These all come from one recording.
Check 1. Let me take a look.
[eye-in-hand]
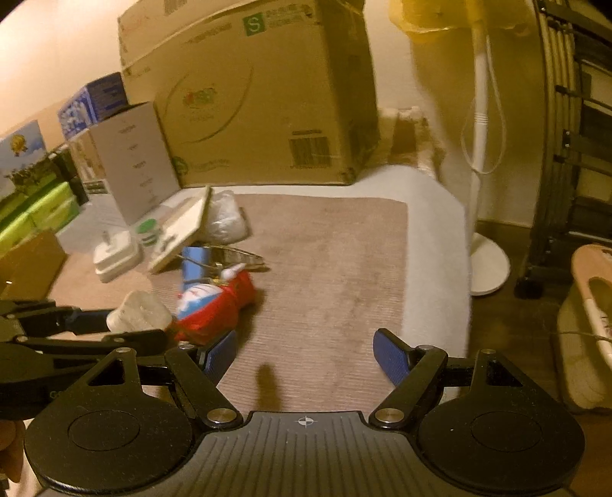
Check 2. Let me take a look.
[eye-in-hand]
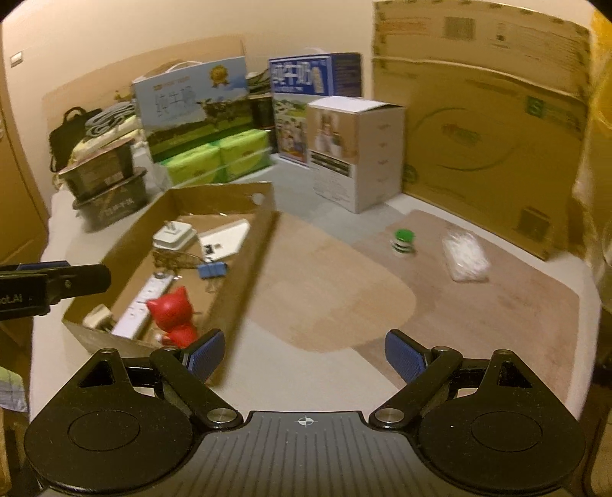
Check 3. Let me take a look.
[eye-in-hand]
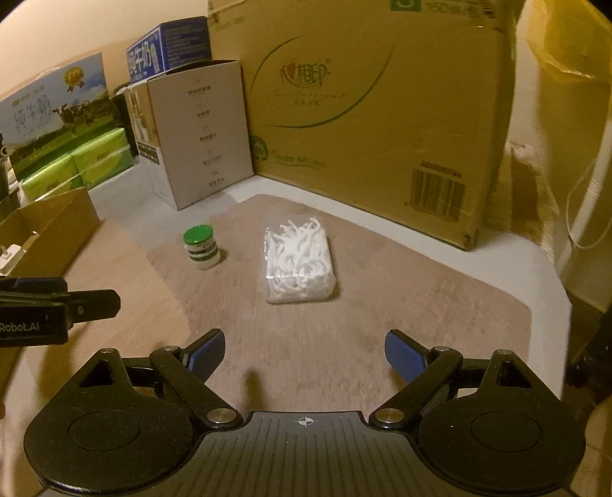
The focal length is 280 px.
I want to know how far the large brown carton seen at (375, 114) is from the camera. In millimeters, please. 241 mm.
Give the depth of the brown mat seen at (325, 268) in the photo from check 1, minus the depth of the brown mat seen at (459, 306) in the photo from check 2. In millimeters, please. -72 mm.
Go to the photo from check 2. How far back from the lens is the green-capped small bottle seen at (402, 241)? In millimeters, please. 380 mm.
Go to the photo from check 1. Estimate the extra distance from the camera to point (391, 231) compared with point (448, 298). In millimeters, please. 59 mm.
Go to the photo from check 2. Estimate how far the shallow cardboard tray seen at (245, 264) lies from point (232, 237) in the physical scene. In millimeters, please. 117 mm.
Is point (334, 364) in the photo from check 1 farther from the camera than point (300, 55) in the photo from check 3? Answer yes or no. No.
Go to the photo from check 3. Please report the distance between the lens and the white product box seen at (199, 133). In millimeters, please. 320 mm.
